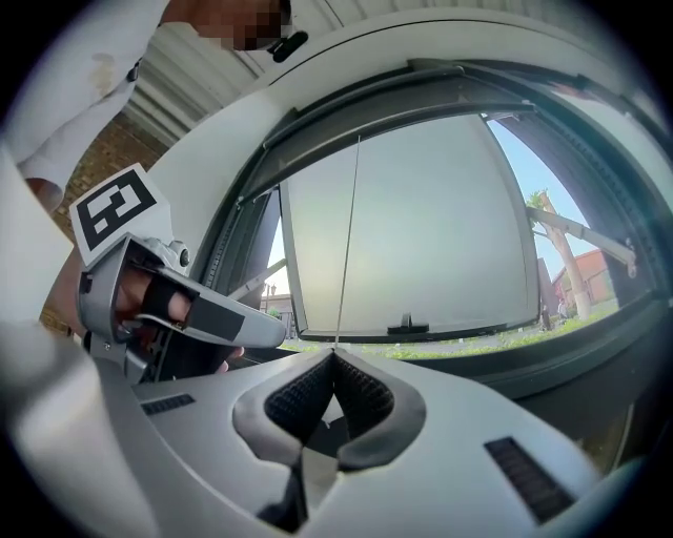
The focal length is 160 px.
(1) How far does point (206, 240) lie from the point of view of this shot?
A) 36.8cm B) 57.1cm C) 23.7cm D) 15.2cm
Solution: A
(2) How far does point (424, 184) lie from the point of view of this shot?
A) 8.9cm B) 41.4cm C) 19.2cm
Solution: B
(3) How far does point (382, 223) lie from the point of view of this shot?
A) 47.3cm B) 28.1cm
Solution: A
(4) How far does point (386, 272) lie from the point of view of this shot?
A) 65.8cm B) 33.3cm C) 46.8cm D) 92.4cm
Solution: C
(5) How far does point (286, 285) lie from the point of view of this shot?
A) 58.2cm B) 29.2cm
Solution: A
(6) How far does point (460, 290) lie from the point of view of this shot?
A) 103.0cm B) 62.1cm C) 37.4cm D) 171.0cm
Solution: C
